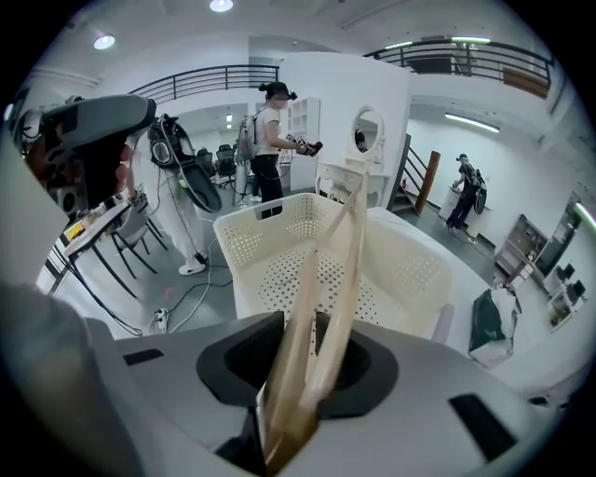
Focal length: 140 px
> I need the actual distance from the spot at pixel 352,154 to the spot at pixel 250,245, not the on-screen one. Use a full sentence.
The 3D distance between the spot at pixel 352,154 and the spot at pixel 250,245 comes to 215 centimetres.
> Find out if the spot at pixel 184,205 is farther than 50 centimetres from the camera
yes
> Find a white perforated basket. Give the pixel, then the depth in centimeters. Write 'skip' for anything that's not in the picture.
414,270, 21 centimetres
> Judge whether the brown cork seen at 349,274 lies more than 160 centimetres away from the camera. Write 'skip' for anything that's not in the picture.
skip
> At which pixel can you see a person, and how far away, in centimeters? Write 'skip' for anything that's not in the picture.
270,150, 112 centimetres
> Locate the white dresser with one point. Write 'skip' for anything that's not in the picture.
358,169
